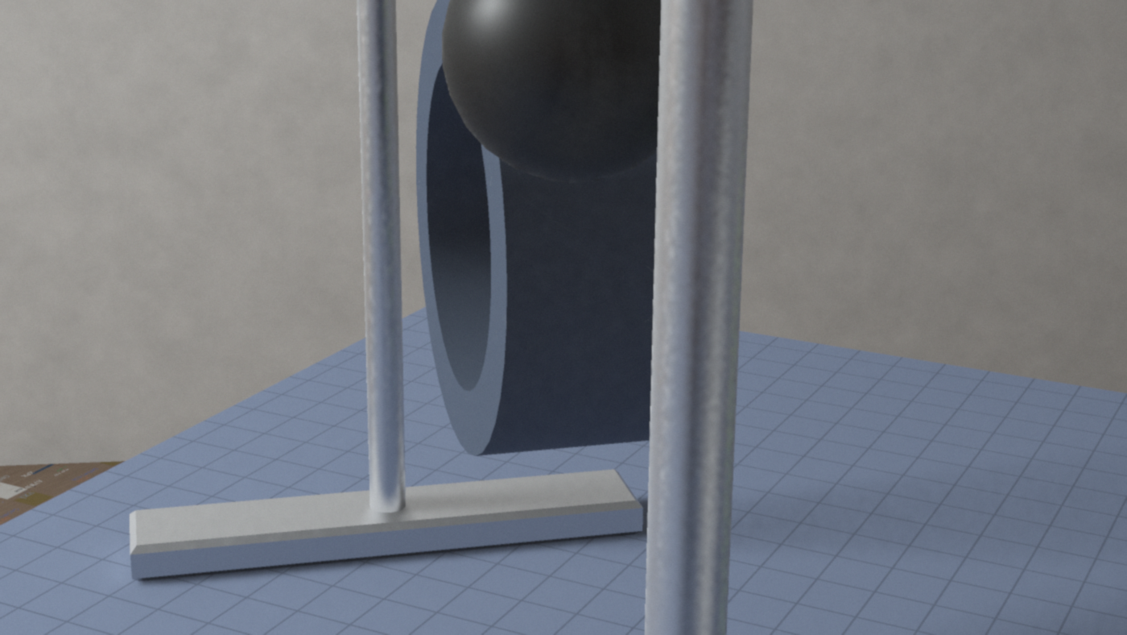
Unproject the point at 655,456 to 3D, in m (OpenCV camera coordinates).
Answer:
(0.012, 0.018, 0.234)

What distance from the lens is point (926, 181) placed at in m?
2.75

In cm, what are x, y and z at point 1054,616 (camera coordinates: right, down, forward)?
(14.5, 8.8, 52.1)

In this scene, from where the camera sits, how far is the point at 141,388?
269.4 cm

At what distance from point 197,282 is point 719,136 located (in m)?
2.50

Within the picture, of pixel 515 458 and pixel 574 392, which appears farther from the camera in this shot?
pixel 515 458

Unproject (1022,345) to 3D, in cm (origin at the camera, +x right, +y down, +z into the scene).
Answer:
(74.0, 4.5, 285.5)

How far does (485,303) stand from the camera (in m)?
0.44

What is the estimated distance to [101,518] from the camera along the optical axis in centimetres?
58.0

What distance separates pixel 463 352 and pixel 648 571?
19.5cm

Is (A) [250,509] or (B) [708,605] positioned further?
(A) [250,509]

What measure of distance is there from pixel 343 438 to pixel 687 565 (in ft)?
1.39

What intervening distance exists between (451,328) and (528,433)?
0.191ft

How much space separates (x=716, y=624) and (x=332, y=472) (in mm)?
392

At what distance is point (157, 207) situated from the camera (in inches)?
102.83

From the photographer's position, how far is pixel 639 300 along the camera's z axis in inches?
14.40

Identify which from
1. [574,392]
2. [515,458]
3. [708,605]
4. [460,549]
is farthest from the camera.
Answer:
[515,458]

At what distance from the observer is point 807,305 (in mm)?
2787

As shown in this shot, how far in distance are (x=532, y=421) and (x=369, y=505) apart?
0.635 ft

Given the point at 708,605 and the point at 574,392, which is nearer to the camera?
the point at 708,605

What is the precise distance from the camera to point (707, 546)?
235 mm

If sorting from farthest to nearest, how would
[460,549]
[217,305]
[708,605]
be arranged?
[217,305] > [460,549] > [708,605]

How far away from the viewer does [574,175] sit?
0.28 metres
